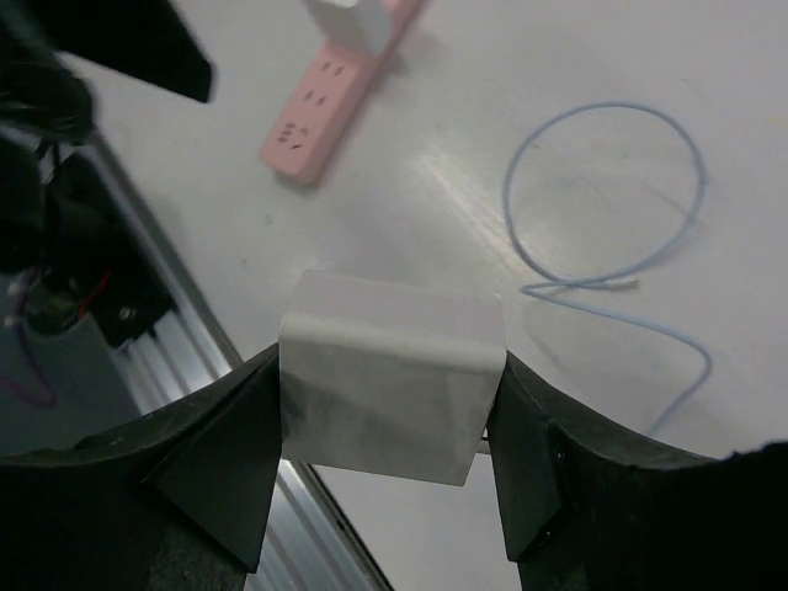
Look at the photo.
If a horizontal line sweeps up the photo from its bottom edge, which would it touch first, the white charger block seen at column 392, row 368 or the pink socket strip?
the white charger block

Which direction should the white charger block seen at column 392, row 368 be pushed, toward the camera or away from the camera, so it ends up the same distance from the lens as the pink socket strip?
away from the camera

